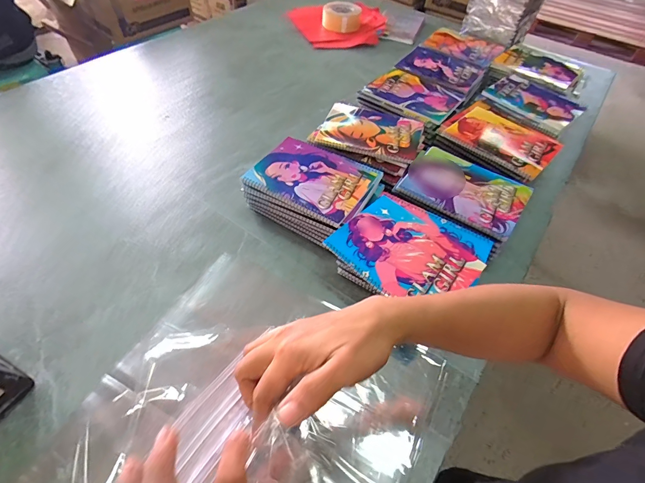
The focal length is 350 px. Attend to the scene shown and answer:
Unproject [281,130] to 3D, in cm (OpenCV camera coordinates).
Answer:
(-9.9, -26.7, 84.9)

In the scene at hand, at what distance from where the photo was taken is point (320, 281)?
580mm

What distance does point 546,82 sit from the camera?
0.924 meters

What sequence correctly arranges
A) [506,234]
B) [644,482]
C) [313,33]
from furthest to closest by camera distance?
[313,33] → [506,234] → [644,482]

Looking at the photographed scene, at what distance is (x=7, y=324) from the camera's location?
51.2cm

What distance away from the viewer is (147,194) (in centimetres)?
69.6

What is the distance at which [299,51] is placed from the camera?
1.038m

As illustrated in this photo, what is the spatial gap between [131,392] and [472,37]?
49.79 inches

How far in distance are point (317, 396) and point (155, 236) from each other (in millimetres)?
514

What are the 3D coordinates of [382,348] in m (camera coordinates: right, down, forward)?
(0.041, 0.073, 0.240)

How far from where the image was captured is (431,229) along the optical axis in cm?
55.7

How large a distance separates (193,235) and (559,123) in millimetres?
846

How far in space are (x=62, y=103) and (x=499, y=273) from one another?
3.539 feet

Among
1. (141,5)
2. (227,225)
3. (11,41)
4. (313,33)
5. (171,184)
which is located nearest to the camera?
(227,225)

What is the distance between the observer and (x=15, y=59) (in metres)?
1.577

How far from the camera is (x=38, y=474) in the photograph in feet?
1.315

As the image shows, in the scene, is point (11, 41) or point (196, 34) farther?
point (11, 41)

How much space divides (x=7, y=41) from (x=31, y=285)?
1633 millimetres

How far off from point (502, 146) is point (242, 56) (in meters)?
0.752

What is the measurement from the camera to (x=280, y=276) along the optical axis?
57.3 centimetres

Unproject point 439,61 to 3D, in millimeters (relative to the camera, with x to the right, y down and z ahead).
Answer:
(318, -489, 955)

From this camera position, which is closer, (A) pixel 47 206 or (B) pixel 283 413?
(B) pixel 283 413
